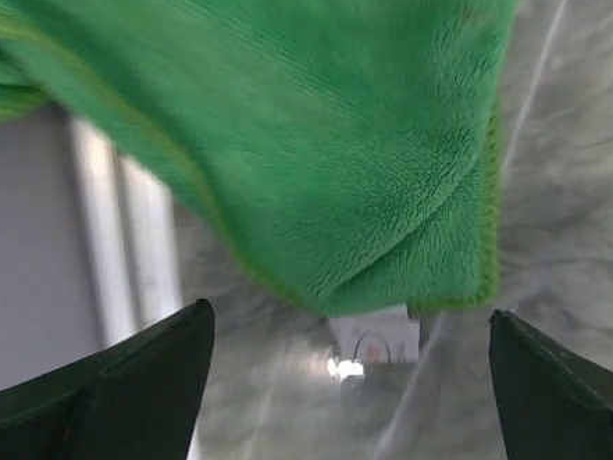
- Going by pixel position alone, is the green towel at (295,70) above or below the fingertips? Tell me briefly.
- In the shot, the green towel at (295,70) is above the fingertips.
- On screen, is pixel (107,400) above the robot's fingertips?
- No.
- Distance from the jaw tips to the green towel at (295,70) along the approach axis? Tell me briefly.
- Roughly 35mm ahead of the tips.
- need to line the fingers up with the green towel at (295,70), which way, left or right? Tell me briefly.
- Hmm, left.
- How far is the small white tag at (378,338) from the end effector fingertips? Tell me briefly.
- 20mm in a straight line.
